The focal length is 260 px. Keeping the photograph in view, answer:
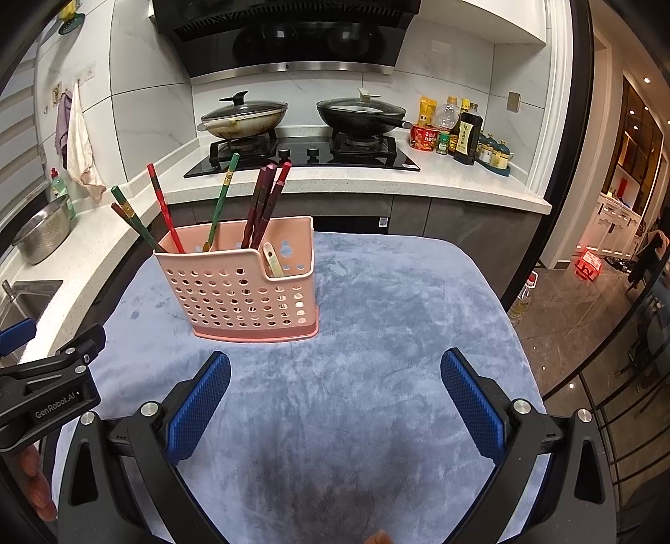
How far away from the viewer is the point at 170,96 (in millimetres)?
678

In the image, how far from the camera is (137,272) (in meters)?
0.456

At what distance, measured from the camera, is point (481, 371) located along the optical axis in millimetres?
286

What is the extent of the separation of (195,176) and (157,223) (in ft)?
0.659

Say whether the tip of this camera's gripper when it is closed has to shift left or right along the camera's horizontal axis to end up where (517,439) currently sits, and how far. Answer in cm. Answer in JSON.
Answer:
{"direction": "right", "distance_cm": 5.1}

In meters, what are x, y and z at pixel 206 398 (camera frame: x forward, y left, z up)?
(0.086, 0.051, -0.046)

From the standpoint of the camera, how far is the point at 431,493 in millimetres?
184

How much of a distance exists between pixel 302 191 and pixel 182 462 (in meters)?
0.645

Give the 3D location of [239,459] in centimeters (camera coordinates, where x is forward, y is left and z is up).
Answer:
(21.2, 10.2, -18.8)

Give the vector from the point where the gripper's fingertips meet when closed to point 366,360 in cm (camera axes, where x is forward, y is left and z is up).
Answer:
(18.0, -3.6, -6.1)

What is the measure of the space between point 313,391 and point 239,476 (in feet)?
0.434

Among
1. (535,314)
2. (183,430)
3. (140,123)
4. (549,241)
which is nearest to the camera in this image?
(183,430)

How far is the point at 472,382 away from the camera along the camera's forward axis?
0.082 metres

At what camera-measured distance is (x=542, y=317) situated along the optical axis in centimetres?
134.8

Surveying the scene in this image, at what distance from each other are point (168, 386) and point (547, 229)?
125.0 centimetres

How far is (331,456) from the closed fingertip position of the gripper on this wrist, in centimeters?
17.1

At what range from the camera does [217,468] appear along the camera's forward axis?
0.201 meters

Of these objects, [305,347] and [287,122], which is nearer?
[305,347]

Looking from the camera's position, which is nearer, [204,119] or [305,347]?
[305,347]

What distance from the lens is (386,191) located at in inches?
26.51

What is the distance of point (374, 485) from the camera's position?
0.648 ft

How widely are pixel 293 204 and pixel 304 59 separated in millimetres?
688

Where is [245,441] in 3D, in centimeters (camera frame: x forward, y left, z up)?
(22.9, 9.8, -17.2)

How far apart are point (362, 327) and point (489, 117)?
1.300 meters

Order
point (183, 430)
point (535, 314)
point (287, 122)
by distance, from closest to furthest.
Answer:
1. point (183, 430)
2. point (287, 122)
3. point (535, 314)

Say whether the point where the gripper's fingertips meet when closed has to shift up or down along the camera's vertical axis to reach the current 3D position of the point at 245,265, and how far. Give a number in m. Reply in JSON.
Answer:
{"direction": "up", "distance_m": 0.053}

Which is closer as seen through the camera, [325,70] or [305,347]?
[305,347]
